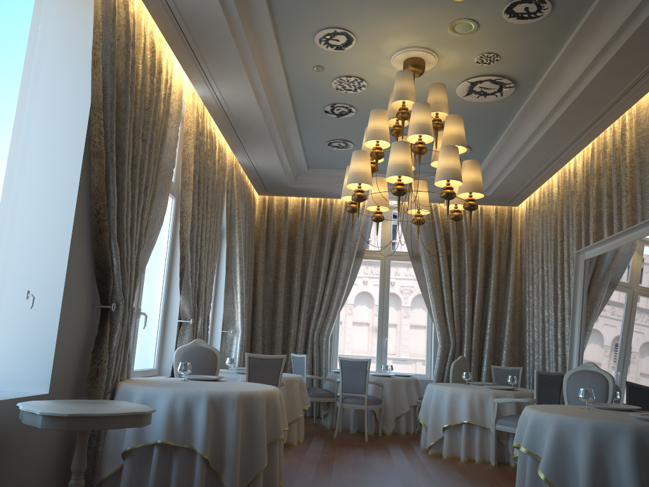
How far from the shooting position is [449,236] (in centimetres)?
1079

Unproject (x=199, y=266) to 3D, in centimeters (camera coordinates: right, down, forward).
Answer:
(-158, 29, 714)

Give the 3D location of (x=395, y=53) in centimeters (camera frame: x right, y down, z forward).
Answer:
(75, -200, 592)

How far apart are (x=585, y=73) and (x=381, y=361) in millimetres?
6508

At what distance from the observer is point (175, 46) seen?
18.3 ft

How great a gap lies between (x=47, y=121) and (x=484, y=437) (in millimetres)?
5710

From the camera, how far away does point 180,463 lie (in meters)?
4.22

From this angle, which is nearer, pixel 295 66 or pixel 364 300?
pixel 295 66

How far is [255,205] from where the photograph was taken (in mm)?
10637

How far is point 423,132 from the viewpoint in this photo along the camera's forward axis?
17.3 ft

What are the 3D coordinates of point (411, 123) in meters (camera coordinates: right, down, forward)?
(0.83, -1.14, 5.37)

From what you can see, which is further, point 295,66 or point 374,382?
point 374,382

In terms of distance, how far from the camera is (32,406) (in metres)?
3.32

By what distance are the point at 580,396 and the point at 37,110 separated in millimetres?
4998

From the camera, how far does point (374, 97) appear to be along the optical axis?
7.01 metres

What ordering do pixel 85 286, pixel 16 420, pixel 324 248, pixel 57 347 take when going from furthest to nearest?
pixel 324 248 → pixel 85 286 → pixel 57 347 → pixel 16 420

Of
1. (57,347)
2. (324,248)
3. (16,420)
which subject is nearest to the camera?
(16,420)

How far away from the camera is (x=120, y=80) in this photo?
473 cm

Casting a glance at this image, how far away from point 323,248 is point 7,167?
6760mm

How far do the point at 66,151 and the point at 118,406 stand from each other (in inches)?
81.9

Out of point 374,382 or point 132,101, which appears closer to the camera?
point 132,101

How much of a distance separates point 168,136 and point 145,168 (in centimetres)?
105

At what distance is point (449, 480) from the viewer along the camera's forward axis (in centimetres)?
555
